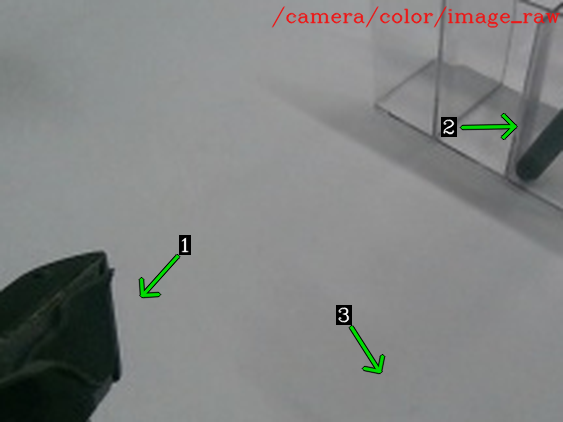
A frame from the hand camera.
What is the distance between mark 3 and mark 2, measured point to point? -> My estimate is 114 millimeters.
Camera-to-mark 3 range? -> 203 millimeters, roughly.
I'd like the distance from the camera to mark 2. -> Looks like 227 millimeters.
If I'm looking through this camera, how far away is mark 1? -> I'd estimate 242 millimeters.
